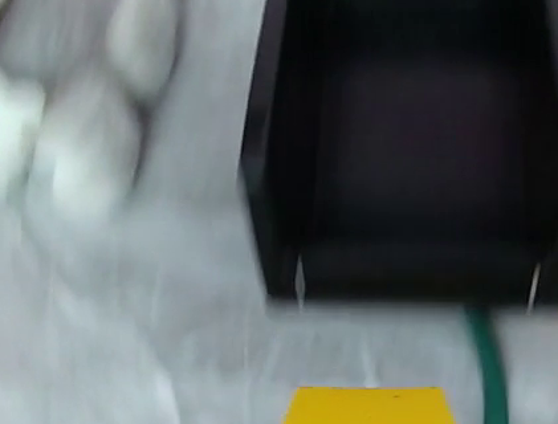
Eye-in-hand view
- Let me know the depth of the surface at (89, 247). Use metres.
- Looks like 0.286 metres.
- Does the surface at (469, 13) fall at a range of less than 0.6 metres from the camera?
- Yep.
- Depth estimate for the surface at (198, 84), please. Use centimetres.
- About 29.8 centimetres.
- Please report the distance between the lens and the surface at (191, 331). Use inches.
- 10.2 inches or so.
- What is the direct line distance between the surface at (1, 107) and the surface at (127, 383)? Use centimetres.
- Estimated: 14.2 centimetres.
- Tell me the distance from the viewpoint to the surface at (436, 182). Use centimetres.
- That's 24.9 centimetres.
